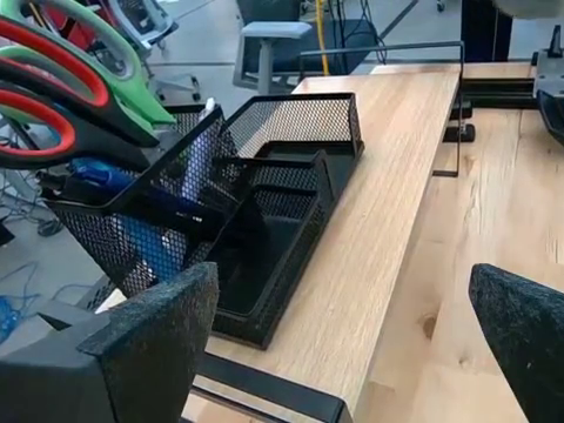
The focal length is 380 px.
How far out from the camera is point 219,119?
25.1cm

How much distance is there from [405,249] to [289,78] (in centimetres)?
143.9

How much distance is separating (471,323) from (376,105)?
0.797 ft

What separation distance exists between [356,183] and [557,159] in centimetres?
35.3

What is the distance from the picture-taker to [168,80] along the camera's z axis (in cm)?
322.3

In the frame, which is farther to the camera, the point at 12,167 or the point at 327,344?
the point at 327,344

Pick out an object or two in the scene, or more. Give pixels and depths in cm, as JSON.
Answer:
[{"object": "red-handled scissors", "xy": [15, 100], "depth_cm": 17.4}]

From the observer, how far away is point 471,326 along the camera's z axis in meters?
0.344

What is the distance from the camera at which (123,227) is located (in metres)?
0.207

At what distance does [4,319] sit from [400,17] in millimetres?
3399

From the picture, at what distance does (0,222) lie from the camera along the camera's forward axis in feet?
6.749

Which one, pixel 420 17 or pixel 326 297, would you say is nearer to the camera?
pixel 326 297

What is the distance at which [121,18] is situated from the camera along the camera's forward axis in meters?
2.626

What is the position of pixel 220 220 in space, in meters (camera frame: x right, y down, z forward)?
(-0.041, 0.006, 0.265)

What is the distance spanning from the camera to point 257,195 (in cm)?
29.0

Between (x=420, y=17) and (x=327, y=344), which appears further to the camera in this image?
(x=420, y=17)

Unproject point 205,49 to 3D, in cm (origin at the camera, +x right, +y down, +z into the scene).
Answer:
(-73.7, -156.5, 376.4)

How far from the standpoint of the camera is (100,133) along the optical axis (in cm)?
20.3
